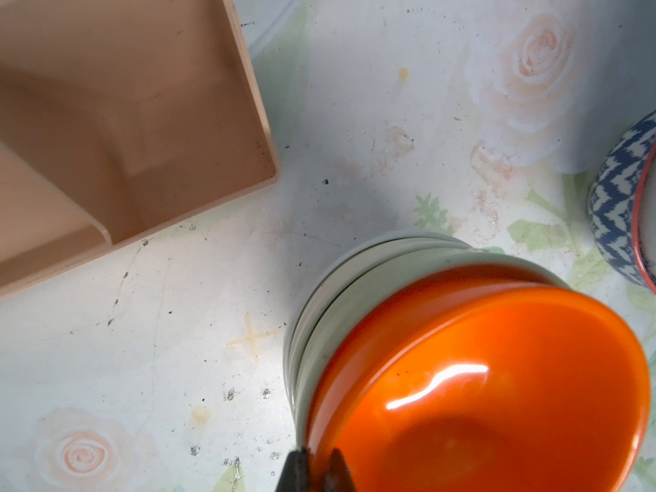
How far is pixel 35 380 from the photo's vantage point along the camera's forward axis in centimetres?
18.4

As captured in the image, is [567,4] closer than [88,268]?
No

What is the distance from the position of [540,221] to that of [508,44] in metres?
0.106

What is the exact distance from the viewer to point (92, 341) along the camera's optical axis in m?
0.186

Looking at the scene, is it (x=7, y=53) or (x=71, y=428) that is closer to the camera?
(x=7, y=53)

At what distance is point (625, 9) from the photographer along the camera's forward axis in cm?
21.0

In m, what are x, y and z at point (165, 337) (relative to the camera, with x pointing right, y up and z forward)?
(-0.104, -0.055, 0.193)

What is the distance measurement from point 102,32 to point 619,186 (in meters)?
0.246

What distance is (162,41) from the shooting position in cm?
12.6

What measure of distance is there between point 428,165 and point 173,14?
15.1cm

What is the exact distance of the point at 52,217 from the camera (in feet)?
0.477

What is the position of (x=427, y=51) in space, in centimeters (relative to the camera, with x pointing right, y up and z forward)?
(5.7, 10.5, 19.3)

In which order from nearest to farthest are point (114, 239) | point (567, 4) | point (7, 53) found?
point (7, 53) < point (114, 239) < point (567, 4)

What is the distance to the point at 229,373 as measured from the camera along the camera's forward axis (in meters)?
0.203

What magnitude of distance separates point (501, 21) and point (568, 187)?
109mm

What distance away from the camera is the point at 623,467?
0.341ft

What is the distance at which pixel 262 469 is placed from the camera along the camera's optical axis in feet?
0.712

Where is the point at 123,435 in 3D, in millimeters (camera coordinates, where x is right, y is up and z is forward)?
(-138, -120, 198)

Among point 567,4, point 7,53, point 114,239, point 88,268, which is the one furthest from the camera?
point 567,4

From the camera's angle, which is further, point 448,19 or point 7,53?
point 448,19

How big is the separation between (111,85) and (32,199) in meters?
0.062

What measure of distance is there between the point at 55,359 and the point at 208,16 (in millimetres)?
202

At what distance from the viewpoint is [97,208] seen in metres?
0.136
